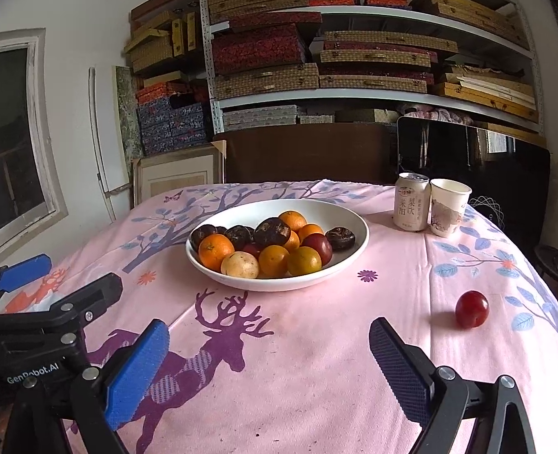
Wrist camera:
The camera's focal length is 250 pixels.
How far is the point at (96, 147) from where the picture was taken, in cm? 113.3 cm
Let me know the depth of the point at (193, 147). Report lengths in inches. 50.1 in
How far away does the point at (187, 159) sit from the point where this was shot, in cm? 128.7 cm
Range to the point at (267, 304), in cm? 26.1 cm
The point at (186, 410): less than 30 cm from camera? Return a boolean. True
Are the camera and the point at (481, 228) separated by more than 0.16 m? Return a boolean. True
